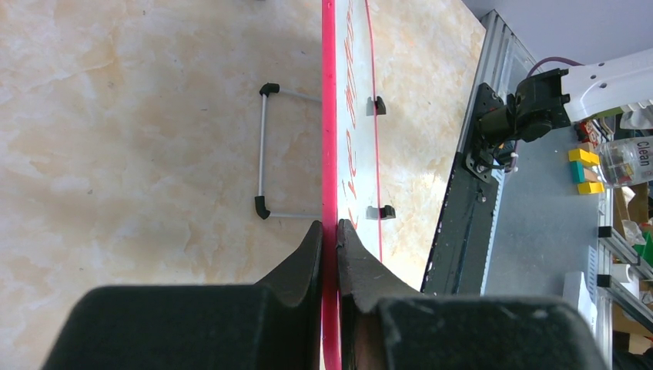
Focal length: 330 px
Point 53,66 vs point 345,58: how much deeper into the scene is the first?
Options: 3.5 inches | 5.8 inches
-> 3.5 inches
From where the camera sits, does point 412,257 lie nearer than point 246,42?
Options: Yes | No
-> No
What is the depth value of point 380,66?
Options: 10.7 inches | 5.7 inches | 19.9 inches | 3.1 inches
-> 19.9 inches
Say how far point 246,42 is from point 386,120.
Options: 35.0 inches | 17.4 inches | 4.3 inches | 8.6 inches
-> 8.6 inches
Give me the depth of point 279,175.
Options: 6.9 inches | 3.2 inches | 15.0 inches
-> 15.0 inches
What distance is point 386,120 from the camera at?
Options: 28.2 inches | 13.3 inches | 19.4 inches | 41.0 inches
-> 19.4 inches
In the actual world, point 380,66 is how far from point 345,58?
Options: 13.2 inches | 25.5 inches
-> 13.2 inches
